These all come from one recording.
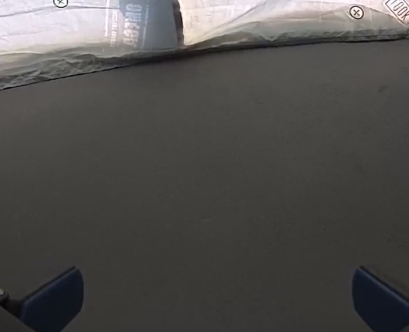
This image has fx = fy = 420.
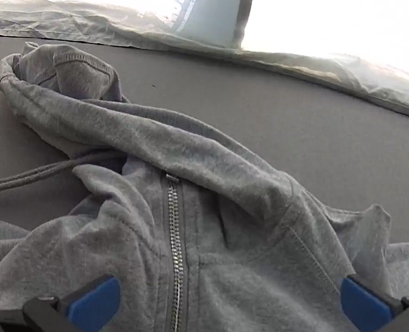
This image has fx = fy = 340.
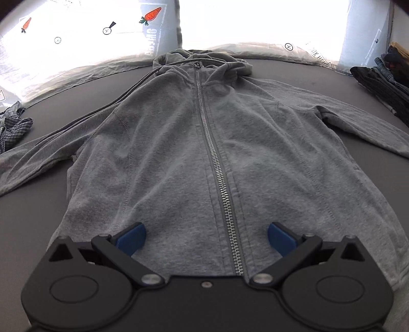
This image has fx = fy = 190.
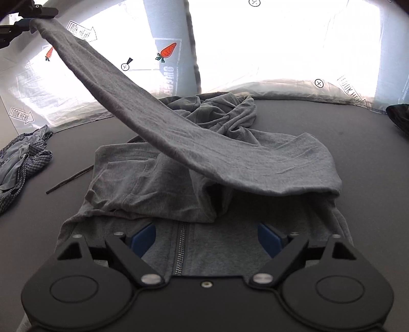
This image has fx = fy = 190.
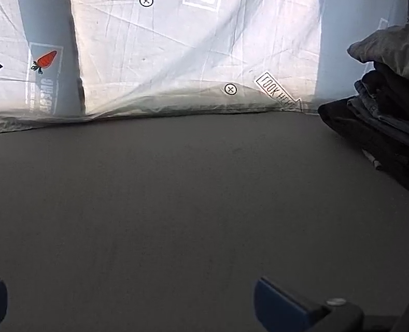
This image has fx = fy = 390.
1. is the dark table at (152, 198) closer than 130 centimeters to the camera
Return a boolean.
true
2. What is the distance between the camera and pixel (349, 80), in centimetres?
92.8 centimeters
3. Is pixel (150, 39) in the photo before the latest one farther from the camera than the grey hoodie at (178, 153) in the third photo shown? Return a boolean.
true
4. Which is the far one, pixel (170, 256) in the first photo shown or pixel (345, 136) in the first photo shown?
pixel (345, 136) in the first photo shown
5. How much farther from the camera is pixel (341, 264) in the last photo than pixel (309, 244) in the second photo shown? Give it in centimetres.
27.7 centimeters
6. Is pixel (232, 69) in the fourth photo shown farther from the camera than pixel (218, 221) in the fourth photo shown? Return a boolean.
true
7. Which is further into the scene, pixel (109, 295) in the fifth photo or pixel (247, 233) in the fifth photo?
pixel (247, 233) in the fifth photo
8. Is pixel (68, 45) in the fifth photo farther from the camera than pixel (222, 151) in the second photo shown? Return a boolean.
true
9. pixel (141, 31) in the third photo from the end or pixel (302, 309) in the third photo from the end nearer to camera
pixel (302, 309) in the third photo from the end
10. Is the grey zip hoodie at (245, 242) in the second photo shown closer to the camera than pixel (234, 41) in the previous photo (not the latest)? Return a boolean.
true
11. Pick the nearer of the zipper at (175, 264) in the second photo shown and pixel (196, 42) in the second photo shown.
the zipper at (175, 264) in the second photo shown
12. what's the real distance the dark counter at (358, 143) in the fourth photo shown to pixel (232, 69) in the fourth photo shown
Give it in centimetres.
35.9 centimeters
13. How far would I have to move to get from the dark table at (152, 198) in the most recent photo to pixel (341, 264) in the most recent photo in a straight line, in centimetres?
30.9 centimeters
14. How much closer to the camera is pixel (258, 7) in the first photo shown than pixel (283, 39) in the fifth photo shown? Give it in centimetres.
13.5 centimeters
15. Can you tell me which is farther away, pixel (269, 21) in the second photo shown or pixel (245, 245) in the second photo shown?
pixel (269, 21) in the second photo shown
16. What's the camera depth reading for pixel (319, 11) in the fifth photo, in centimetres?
85.1 centimeters
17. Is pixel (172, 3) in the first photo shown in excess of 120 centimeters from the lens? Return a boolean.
false
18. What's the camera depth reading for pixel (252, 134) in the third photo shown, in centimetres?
22.8 centimeters
